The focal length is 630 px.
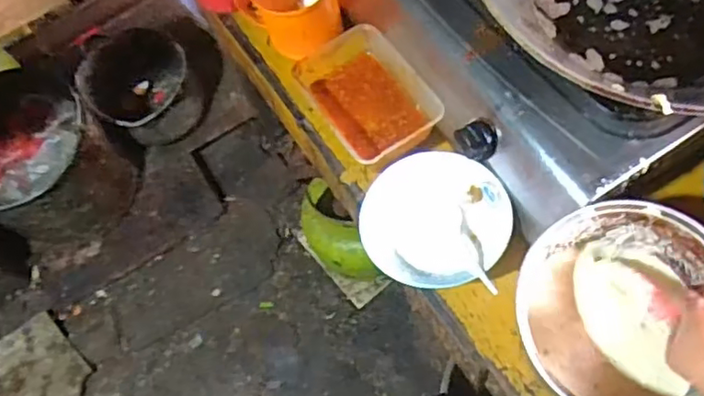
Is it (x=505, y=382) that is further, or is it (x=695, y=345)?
(x=505, y=382)

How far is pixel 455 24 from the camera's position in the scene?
708 millimetres

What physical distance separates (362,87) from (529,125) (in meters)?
0.237

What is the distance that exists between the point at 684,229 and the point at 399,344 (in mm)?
822

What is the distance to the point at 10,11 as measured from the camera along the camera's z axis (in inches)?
37.06

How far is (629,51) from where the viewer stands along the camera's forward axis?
620 mm

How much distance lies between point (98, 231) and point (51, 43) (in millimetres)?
621

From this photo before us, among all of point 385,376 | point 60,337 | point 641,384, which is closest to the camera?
point 641,384

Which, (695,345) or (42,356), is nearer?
(695,345)

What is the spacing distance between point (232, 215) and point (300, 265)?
21.7 cm

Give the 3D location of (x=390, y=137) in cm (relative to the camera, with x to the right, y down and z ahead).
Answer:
(4.7, -7.3, 76.8)

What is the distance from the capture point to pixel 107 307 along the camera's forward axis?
4.783 ft

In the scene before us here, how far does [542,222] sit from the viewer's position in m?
0.646

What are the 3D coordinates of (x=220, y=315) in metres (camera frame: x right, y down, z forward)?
(-0.293, 0.264, 1.433)

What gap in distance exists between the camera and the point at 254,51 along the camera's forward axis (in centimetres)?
88.3

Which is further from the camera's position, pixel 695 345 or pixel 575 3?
pixel 575 3

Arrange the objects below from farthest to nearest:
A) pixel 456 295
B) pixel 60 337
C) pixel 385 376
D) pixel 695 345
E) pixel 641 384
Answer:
pixel 60 337 > pixel 385 376 > pixel 456 295 > pixel 641 384 > pixel 695 345

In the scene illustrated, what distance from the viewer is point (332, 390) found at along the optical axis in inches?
51.75

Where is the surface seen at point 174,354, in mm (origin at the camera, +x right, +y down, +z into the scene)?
(-390, 345, 1418)

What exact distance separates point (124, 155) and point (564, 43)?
1137 mm

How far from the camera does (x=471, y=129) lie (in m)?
0.690

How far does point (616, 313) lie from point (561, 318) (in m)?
0.058

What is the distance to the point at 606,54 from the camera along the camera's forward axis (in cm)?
62.2
